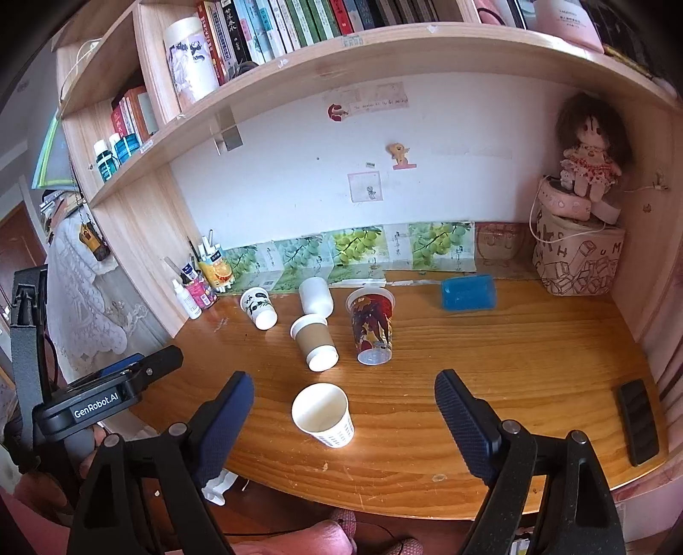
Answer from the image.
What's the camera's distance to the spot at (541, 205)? about 41.3 centimetres
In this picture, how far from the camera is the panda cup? about 54.9 centimetres
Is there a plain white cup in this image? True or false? true
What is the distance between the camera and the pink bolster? I don't see the pink bolster anywhere in the frame.
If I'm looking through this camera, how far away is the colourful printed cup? about 41.6 centimetres
